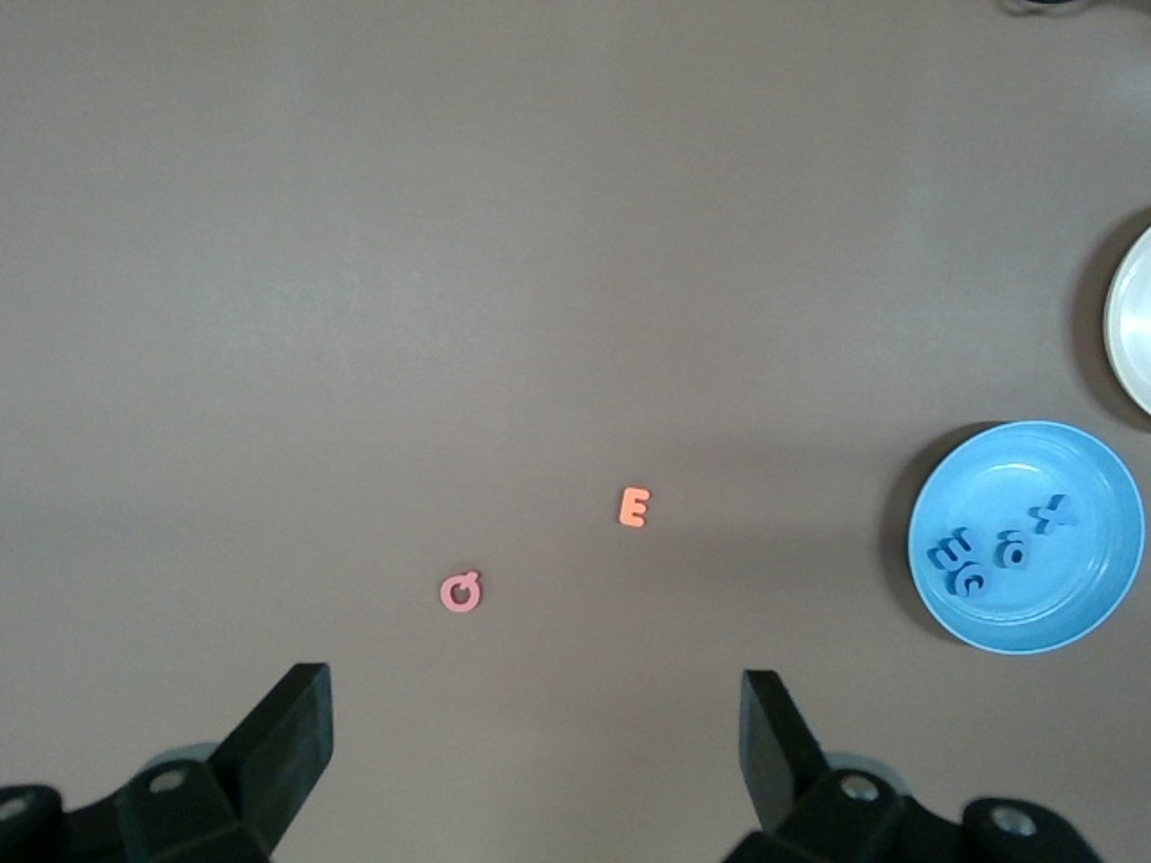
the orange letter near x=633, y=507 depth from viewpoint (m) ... 0.58
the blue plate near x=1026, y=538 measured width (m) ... 0.20
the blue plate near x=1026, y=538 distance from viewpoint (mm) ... 589
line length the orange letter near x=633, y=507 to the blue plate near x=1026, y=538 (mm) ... 336
